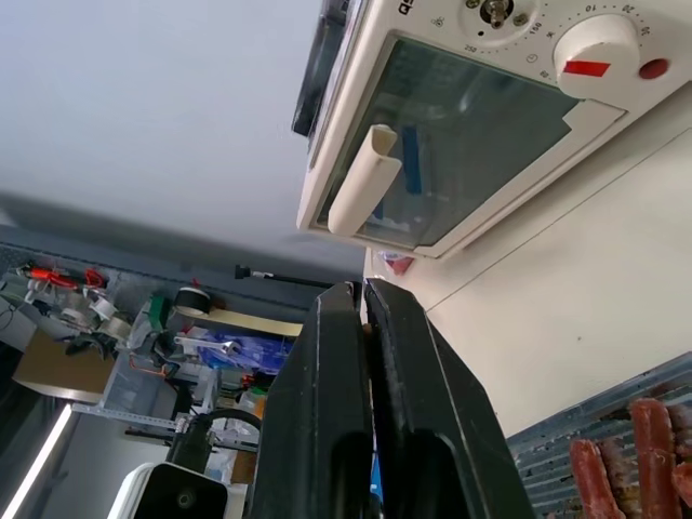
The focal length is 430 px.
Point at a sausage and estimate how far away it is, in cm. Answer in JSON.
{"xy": [587, 487], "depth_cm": 23.2}
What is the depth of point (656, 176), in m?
0.259
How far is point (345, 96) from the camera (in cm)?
27.5
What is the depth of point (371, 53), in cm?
24.1
